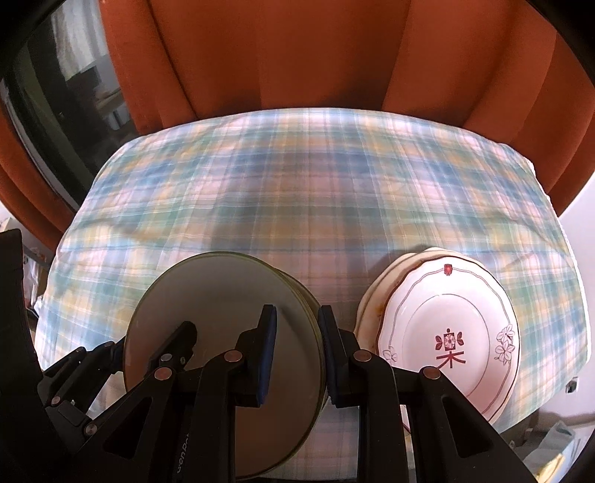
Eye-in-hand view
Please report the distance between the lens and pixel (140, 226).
11.5in
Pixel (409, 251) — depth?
10.0in
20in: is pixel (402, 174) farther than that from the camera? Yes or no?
no
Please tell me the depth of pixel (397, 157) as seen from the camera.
13.5in
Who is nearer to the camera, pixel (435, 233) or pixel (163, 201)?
pixel (435, 233)
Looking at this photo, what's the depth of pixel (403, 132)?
15.2in
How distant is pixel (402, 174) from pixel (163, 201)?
15.1in
